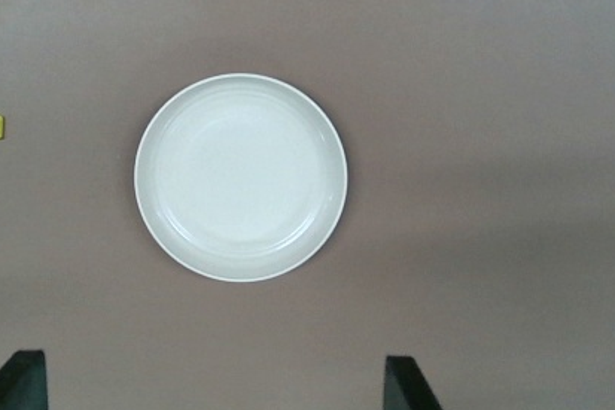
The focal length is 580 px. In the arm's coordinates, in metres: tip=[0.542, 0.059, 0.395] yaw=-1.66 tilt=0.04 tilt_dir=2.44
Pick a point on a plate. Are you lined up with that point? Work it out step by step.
Plate: at (240, 161)
Spot straight below the gripper: (253, 157)
Error right in the image: about -0.013 m
Error up in the image: about -0.004 m
Image right, in the arm's axes = (cos(yaw), sin(yaw)) = (cos(-1.66), sin(-1.66)) = (-0.089, -0.996)
Image up, in the arm's axes = (-sin(yaw), cos(yaw)) = (0.996, -0.089)
Move = error right * image right + error up * image up = -0.013 * (-0.089, -0.996) + (-0.004) * (0.996, -0.089) = (-0.003, 0.013) m
Target = tip + move = (0.542, 0.059) + (-0.003, 0.013) = (0.539, 0.072) m
Length of the move = sqrt((-0.003)^2 + 0.013^2) = 0.013 m
Lined up (within 0.02 m)? 0.013 < 0.02, so yes
